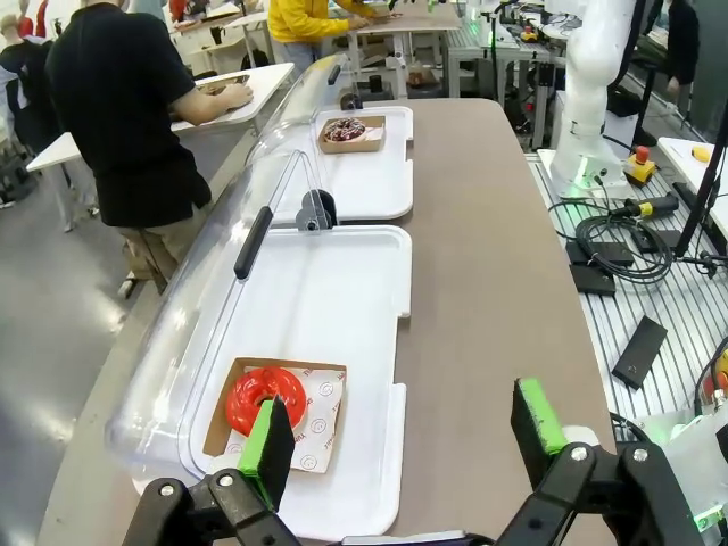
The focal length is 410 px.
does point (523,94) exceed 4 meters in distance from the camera no
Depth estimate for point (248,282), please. 0.614 meters
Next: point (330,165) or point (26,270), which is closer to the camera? point (330,165)
